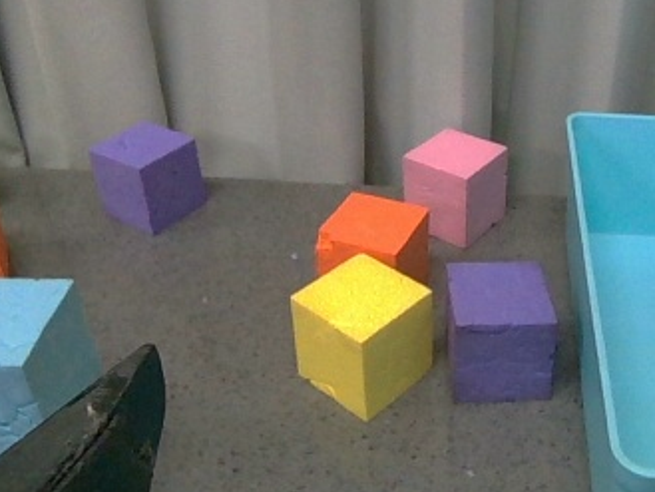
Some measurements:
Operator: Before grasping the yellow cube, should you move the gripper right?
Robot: no
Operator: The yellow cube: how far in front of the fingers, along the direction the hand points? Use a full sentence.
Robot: The axial distance from the jaws to the yellow cube is 26.9 cm.
